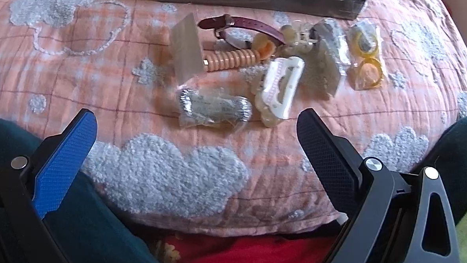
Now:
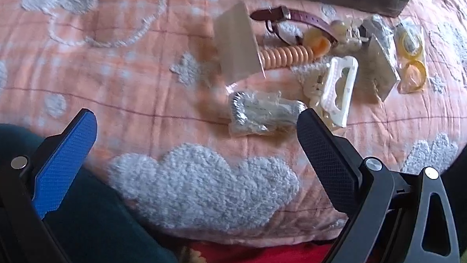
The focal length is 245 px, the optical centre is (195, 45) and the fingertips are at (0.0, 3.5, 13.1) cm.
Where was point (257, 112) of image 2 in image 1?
[203, 106]
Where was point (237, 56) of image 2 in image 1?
[186, 59]
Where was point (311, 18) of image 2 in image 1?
[256, 25]
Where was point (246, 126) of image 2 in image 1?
[193, 118]
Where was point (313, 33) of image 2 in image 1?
[260, 37]
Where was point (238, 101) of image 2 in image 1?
[185, 97]
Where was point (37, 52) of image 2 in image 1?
[23, 61]
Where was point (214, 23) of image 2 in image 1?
[170, 33]
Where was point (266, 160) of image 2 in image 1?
[214, 149]
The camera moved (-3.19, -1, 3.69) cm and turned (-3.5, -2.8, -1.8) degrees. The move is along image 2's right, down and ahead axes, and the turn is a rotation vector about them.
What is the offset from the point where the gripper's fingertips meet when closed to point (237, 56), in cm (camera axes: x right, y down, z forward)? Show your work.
In image 1: (186, 59)
Lens distortion: small
Corrected for the turn = (186, 59) rotated by (3.5, 2.8, 1.8) degrees = (198, 44)
Shift in x = 198 - 237 = -39 px
Pixels from centre = 198 - 195 = 3 px
Depth = (focal length · move right - pixels from centre · move ahead) / shift = (245 · (-3.19) - 3 · 3.69) / (-39) = (-781.55 - 11.07) / (-39) = -792.62 / (-39) = 20.3 cm
Right of the camera = (x - centre x) · depth / focal length = (237 - 195) · 20.3 / 245 = 3.5 cm
Down from the camera = (y - centre y) · depth / focal length = (56 - 45) · 20.3 / 245 = 0.9 cm
From the fingertips = (right, down, depth) - fingertips = (3.5, 0.9, 20.3) - (0.0, 3.5, 13.1) = (3.5, -2.6, 7.2) cm
If I closed now, would that point be between the fingertips? no
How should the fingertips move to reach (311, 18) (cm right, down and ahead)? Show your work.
In image 1: (256, 25)
Lens distortion: too large to triangulate
Depth ≈ 20.5 cm
Right of the camera ≈ 10.7 cm
Down from the camera ≈ -2.4 cm
From the fingertips = (right, down, depth) - fingertips = (10.7, -2.4, 20.5) - (0.0, 3.5, 13.1) = (10.7, -5.9, 7.4) cm
If I closed now, would that point be between the fingertips? no
